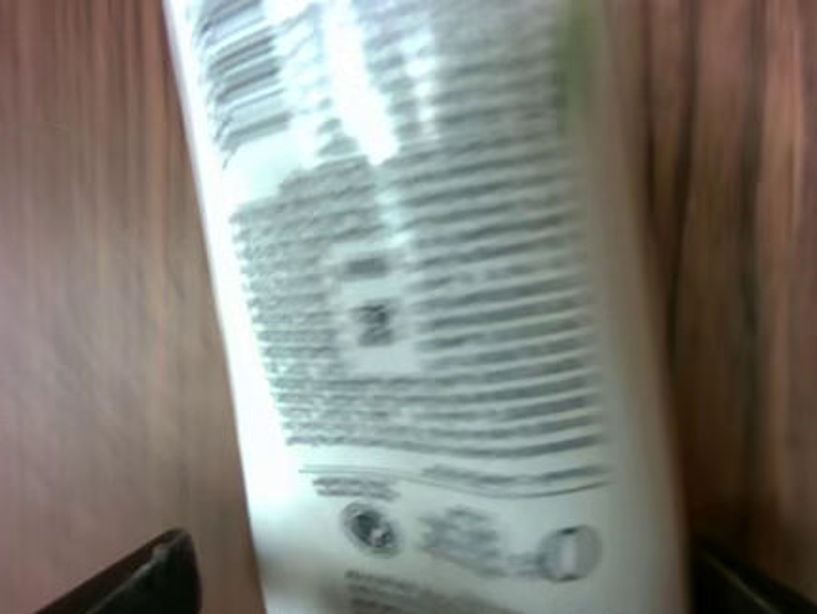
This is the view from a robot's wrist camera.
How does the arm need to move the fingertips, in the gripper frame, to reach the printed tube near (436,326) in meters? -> right: 0.00 meters, up: 0.04 meters, back: 0.00 meters
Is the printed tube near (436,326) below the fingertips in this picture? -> no
